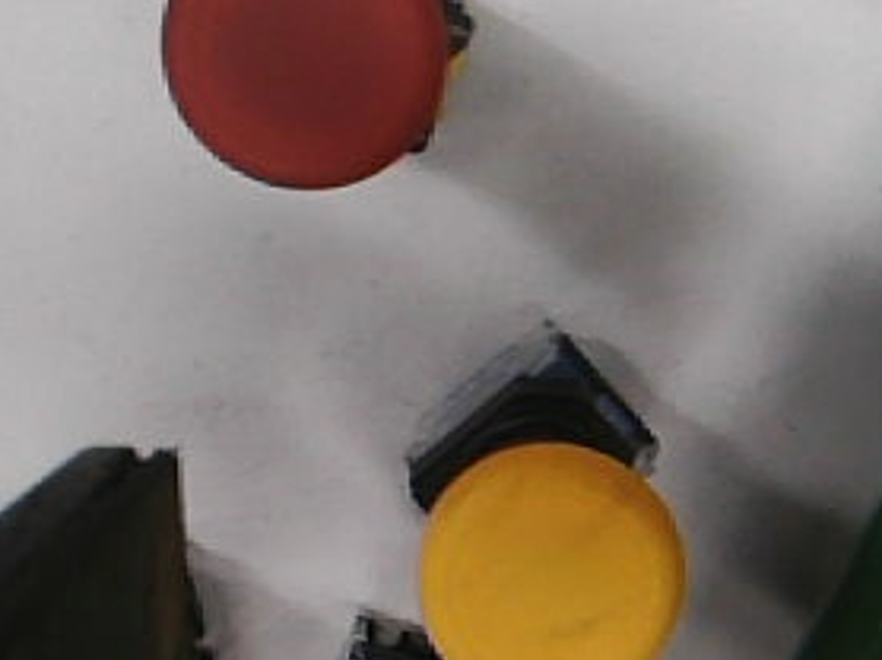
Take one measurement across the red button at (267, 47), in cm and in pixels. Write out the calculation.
Actual span ≈ 3.8 cm
Edge pixels: (163, 47), (445, 47)
Apparent span = 445 - 163 = 282 px
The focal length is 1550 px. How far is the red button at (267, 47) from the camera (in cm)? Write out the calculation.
Distance from the camera = focal length * actual span / apparent span = 1550 * 3.8 / 282 = 20.9 cm
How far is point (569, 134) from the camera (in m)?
0.289
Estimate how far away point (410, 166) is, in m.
0.288
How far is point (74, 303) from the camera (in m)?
0.287
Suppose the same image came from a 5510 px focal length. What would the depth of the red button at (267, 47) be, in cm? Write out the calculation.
Distance from the camera = focal length * actual span / apparent span = 5510 * 3.8 / 282 = 74.2 cm
